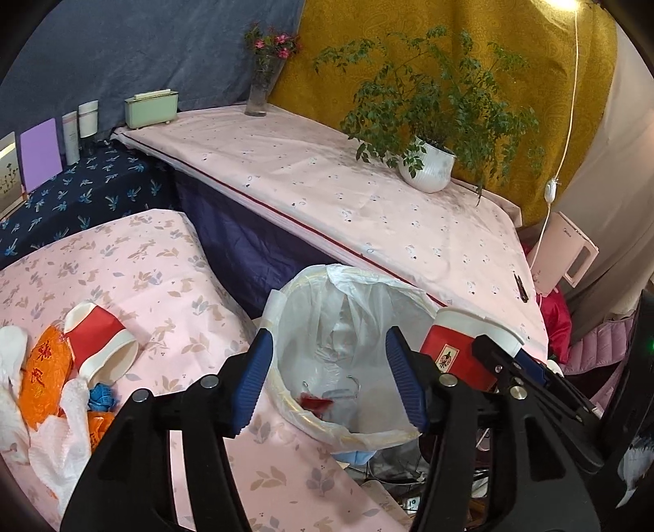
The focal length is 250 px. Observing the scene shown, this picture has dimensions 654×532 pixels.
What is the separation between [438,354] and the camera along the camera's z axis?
0.189m

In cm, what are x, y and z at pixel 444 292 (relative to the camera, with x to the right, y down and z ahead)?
(17.8, 4.0, 35.3)

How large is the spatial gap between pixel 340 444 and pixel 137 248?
0.371m

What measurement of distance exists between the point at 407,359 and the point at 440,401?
0.025 meters

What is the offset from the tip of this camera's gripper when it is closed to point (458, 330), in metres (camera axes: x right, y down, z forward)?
(0.107, 0.018, 0.051)

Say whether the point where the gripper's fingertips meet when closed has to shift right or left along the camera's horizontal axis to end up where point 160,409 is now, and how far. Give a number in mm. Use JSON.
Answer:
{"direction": "left", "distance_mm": 58}

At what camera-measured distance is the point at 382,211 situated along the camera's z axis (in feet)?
1.620

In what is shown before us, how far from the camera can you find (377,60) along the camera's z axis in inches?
26.71

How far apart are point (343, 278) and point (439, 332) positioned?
0.607 feet

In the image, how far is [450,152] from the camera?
2.088ft

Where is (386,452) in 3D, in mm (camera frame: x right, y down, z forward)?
(233, 741, 780)

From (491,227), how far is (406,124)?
15.68 inches

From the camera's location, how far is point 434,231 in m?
0.496

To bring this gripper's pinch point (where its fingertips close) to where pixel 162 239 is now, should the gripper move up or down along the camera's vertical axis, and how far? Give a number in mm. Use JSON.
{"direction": "up", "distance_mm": 76}

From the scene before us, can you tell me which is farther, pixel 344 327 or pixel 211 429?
pixel 344 327

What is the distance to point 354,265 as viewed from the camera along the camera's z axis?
386 millimetres

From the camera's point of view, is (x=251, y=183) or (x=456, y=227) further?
(x=456, y=227)

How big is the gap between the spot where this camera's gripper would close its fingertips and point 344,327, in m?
0.305

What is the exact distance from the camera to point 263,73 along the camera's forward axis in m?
0.798

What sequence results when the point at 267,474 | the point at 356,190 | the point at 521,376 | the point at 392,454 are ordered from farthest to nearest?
the point at 392,454 > the point at 356,190 > the point at 267,474 > the point at 521,376

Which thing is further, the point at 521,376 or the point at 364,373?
the point at 364,373

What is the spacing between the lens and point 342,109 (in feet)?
2.944

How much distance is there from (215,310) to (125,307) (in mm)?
122

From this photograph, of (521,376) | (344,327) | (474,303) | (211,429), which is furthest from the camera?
(344,327)

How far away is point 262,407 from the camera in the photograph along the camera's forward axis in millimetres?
206

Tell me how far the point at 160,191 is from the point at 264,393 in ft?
2.392

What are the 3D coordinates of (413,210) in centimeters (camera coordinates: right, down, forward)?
(19.5, -12.6, 54.6)
